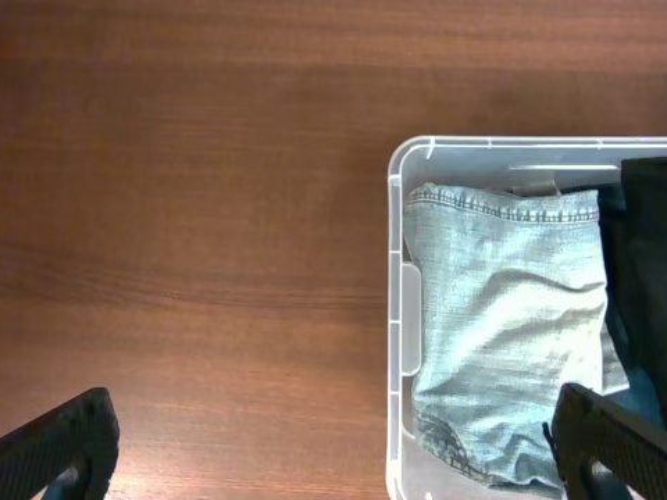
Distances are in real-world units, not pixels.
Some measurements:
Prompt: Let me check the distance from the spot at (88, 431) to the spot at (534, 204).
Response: 35.4 cm

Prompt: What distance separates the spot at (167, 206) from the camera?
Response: 49.8 cm

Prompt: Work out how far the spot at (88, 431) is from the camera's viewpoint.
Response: 8.4 cm

